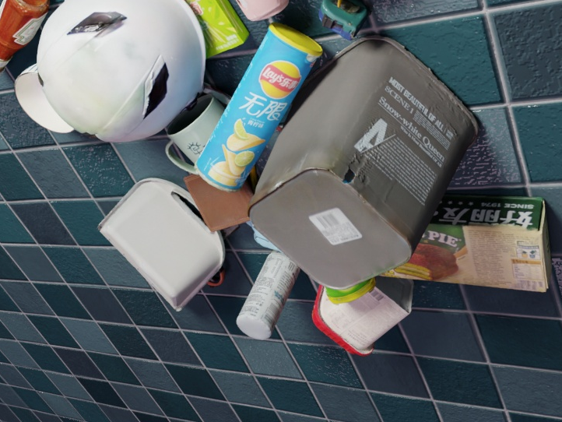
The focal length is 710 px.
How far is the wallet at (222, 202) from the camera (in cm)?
109.5
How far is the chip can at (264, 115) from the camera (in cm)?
88.7
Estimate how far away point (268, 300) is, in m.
1.111
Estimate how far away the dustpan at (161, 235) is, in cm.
125.7
